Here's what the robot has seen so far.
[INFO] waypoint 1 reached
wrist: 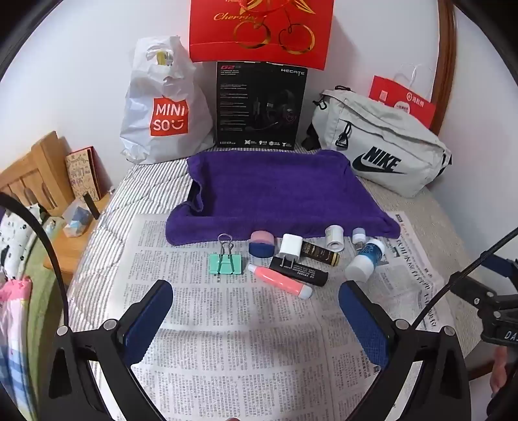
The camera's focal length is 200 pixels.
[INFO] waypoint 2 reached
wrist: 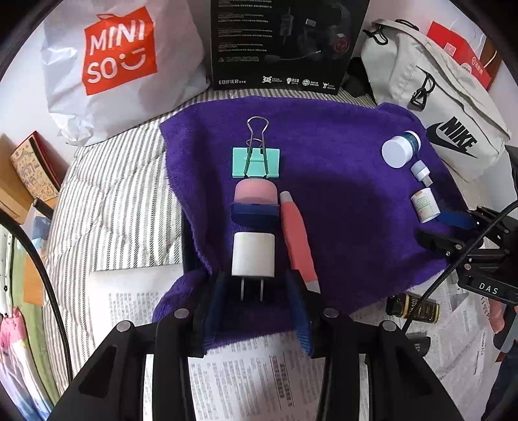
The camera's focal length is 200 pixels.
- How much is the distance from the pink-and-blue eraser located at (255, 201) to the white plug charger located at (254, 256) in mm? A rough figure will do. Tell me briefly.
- Around 43 mm, point to point.
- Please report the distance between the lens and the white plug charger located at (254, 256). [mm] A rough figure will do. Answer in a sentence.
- The camera is 122 mm from the white plug charger located at (254, 256).
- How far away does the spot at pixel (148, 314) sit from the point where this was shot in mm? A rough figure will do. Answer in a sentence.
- It's roughly 125 mm from the lens.
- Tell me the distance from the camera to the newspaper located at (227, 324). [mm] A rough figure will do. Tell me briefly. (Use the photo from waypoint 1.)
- Somewhere near 205 mm.
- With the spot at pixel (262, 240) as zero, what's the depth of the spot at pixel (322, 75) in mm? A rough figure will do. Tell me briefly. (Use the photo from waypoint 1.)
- by 149 mm
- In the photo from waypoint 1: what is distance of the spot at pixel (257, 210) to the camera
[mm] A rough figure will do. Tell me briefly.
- 335 mm from the camera.
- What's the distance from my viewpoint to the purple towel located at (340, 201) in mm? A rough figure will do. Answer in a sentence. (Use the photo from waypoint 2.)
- The purple towel located at (340, 201) sits about 172 mm away.
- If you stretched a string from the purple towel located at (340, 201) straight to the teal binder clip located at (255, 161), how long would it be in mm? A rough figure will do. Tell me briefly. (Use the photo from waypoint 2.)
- approx 85 mm
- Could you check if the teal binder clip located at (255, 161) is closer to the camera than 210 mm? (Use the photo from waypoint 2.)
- Yes
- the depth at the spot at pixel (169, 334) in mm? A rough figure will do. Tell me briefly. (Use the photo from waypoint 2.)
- Roughly 58 mm from the viewpoint.
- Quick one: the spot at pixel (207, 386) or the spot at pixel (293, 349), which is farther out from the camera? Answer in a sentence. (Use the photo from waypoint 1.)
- The spot at pixel (293, 349) is the more distant one.
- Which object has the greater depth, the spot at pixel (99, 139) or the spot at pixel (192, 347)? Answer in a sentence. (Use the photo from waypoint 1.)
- I'd go with the spot at pixel (99, 139).
